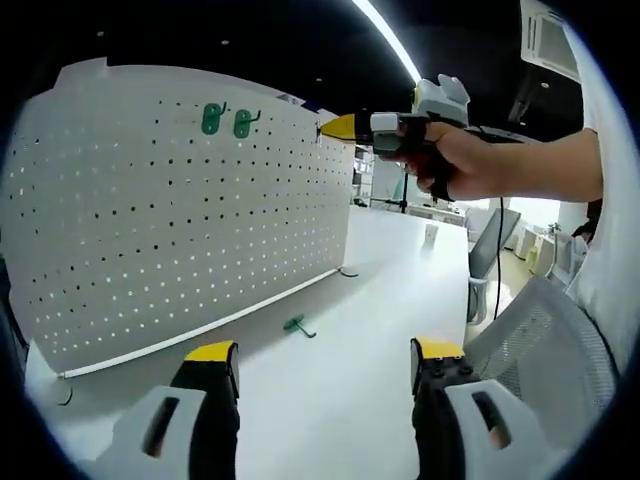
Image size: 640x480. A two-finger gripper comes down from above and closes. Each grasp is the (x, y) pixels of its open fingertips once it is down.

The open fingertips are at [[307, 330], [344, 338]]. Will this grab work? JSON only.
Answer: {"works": false, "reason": "misses"}

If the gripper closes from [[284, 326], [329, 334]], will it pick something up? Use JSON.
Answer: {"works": false, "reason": "slips"}

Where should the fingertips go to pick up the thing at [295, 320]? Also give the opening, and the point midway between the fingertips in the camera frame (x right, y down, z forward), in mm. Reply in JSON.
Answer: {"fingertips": [[276, 320], [318, 329]], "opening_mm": 74, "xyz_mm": [-44, 135, 334]}

